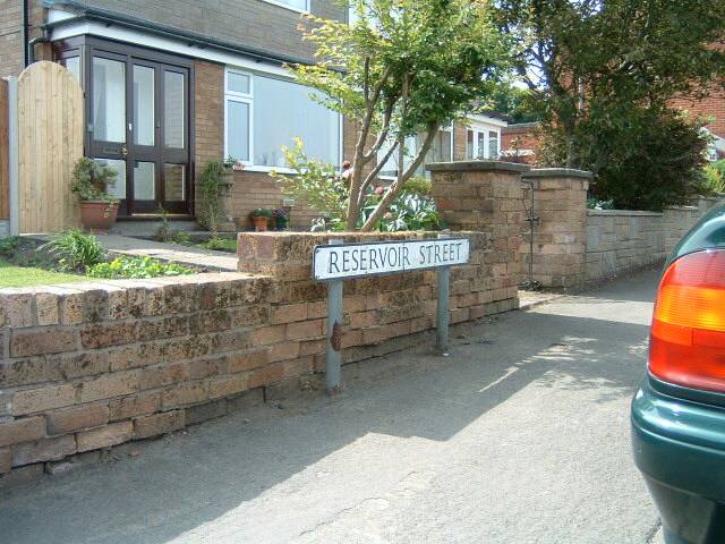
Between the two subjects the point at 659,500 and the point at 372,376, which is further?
the point at 372,376

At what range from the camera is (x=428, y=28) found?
6512mm

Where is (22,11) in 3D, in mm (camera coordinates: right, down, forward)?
(-4913, -3752, 10961)

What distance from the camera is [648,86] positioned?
11.9 metres

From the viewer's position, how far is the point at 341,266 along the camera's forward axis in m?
4.95

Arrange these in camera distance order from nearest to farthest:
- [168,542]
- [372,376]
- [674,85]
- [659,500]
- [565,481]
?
[659,500] < [168,542] < [565,481] < [372,376] < [674,85]

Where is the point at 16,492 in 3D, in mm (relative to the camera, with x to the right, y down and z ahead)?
(-1587, 1010, 3482)

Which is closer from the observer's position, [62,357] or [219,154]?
[62,357]

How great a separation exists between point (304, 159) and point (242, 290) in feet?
10.7

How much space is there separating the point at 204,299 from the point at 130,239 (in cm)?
510

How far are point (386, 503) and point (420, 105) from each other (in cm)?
403

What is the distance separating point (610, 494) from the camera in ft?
11.6

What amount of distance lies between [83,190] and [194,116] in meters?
3.05

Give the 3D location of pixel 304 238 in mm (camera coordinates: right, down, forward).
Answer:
(-387, -222, 5039)

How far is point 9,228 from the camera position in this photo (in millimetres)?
8812

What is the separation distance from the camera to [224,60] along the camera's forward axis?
12.4m

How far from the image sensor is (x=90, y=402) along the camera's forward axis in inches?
150

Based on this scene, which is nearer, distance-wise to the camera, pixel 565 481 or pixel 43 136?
pixel 565 481

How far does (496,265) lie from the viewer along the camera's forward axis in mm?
7957

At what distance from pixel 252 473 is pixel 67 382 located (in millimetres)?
1008

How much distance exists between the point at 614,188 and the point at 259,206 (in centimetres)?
652

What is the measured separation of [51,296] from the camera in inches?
144

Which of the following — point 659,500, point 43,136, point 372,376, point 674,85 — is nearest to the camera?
point 659,500
